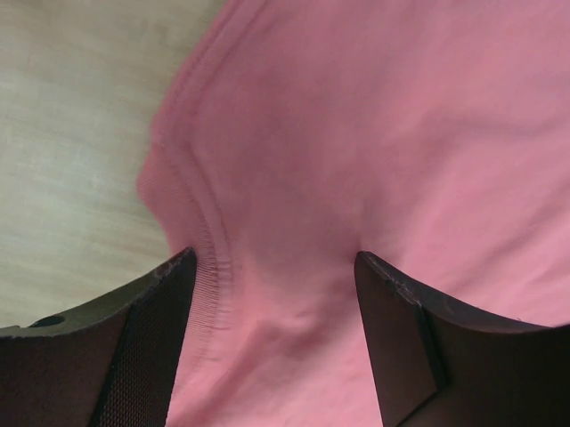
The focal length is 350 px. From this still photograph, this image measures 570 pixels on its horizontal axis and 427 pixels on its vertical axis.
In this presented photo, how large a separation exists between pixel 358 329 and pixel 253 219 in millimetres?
83

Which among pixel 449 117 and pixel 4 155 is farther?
pixel 449 117

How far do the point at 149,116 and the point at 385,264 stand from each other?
0.104 m

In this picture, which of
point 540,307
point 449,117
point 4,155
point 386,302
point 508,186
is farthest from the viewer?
point 540,307

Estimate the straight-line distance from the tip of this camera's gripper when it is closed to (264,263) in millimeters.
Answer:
14

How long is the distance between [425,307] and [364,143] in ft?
0.267

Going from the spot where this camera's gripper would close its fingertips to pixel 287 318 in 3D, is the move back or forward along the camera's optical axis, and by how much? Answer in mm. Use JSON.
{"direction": "forward", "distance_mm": 25}

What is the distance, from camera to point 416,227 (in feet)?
0.540

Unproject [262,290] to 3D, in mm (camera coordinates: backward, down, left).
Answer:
(-166, 36, 11)

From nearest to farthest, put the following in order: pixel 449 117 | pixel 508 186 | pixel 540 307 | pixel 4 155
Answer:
pixel 4 155 < pixel 449 117 < pixel 508 186 < pixel 540 307

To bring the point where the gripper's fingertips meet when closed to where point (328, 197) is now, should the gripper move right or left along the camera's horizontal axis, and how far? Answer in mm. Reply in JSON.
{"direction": "right", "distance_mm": 22}

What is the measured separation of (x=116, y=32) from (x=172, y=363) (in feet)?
0.378

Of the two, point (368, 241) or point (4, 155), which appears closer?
point (4, 155)

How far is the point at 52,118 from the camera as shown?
0.126m

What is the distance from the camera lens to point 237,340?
17.7cm

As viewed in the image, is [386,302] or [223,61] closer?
[386,302]

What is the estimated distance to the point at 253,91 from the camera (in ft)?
0.441

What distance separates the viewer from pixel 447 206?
167mm

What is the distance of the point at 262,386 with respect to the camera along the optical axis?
187 mm

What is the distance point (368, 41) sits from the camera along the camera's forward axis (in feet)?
0.445

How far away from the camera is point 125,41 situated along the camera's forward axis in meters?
0.121

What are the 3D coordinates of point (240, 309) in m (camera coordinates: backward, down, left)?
(-0.169, 0.045, 0.022)

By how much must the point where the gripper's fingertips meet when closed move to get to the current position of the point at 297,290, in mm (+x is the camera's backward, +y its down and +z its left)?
(-19, 18, -9)

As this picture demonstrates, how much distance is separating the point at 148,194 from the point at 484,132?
0.492 ft

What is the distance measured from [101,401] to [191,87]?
105 millimetres

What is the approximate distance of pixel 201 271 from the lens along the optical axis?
0.158m

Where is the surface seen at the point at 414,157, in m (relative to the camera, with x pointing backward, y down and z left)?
(-0.153, -0.025, -0.057)
